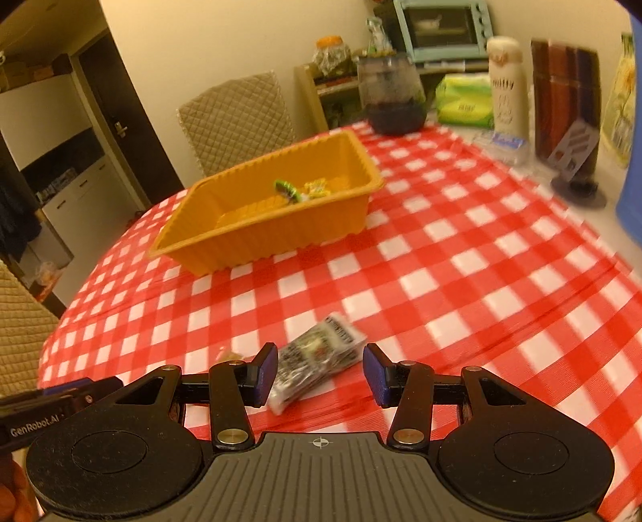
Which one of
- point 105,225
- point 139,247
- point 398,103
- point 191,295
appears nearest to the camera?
point 191,295

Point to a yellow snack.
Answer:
[316, 187]

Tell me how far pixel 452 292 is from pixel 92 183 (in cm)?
300.4

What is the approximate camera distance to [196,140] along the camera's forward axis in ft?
3.463

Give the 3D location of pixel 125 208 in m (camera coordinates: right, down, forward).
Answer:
(-2.015, -0.714, 2.575)

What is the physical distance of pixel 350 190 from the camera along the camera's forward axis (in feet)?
0.889

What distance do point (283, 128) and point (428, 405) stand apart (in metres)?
1.232

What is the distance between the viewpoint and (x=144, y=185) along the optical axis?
282.0 centimetres

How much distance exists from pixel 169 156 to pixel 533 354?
5.244 ft

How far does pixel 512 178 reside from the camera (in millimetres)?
317

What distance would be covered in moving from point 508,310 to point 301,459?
22.0 centimetres

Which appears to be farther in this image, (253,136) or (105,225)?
(105,225)

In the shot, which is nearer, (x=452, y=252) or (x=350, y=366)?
(x=350, y=366)

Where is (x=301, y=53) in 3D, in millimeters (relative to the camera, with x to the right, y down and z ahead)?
(-87, -1011, 1078)

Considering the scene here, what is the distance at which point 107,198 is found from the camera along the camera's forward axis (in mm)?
2271

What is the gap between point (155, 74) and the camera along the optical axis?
1008 mm

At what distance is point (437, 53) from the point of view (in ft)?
2.932

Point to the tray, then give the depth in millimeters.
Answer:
(225, 257), 333 millimeters

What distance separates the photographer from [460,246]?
0.894 ft
